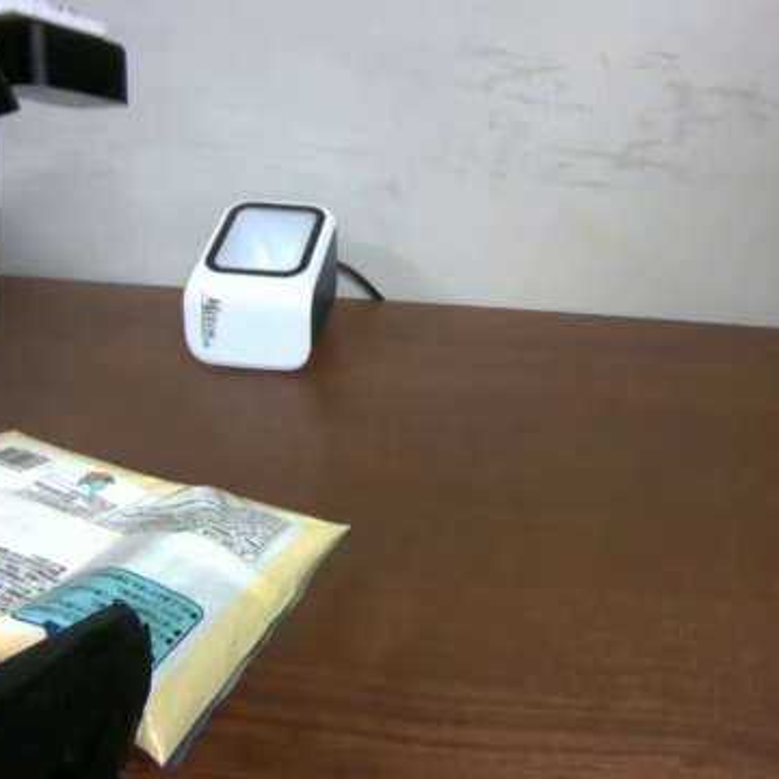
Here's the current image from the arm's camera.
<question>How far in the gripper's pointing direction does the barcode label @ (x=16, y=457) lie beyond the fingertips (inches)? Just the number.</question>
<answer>8.9</answer>
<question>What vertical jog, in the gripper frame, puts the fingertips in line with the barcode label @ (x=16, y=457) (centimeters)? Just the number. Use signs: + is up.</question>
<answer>-10.3</answer>
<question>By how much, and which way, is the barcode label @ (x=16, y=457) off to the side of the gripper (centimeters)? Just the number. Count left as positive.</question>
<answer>23.2</answer>
